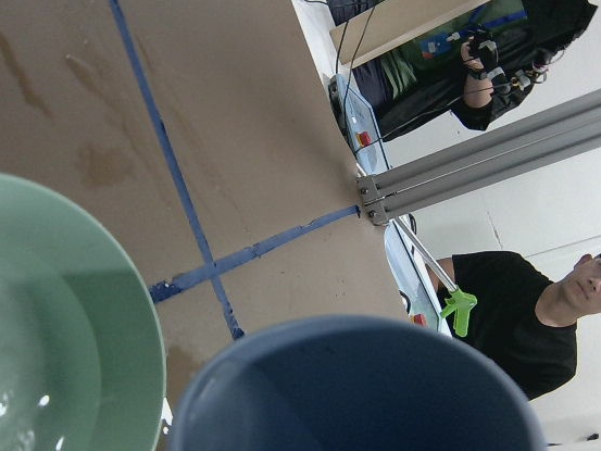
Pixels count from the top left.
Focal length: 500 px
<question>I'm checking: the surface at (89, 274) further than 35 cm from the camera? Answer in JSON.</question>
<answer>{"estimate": false}</answer>
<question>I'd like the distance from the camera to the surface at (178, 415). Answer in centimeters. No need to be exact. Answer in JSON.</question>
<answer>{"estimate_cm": 16}</answer>
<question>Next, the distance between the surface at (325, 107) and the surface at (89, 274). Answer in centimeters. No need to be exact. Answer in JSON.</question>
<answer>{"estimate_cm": 52}</answer>
